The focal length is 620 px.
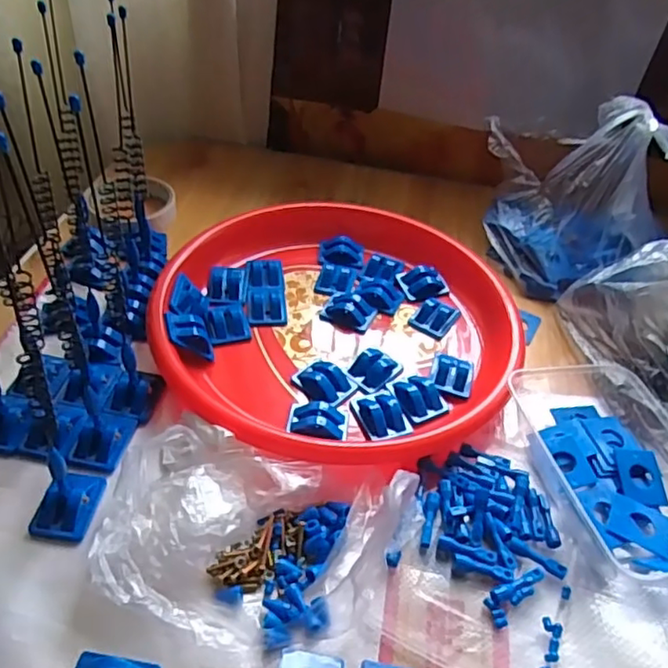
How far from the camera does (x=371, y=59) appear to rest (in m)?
0.71

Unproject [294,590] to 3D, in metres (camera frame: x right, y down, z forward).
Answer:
(-0.023, 0.150, 0.361)

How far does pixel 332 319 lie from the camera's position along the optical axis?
0.54m

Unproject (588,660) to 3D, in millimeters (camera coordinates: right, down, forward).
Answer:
(145, 186, 353)

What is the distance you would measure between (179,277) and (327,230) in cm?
16.3

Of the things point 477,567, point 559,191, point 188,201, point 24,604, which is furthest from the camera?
point 188,201

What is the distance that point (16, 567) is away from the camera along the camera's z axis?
1.190ft

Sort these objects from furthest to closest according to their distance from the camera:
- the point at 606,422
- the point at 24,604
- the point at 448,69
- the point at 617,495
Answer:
the point at 448,69, the point at 606,422, the point at 617,495, the point at 24,604

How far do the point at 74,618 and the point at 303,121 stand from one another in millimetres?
615

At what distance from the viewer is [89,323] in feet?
1.60

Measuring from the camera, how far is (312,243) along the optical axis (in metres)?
0.62

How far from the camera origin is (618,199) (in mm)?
562

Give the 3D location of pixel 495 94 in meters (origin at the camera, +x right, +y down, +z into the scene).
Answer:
(0.193, -0.286, 0.739)

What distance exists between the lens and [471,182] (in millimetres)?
755

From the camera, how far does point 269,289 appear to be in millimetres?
556

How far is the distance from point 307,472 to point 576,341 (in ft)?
0.94

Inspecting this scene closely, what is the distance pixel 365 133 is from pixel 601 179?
11.98 inches

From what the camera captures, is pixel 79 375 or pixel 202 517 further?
pixel 79 375

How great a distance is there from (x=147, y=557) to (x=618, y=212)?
1.598 feet

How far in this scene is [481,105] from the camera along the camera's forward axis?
75.6 cm

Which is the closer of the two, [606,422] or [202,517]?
[202,517]

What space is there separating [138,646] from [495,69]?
0.68m

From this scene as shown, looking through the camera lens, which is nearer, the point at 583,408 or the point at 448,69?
the point at 583,408
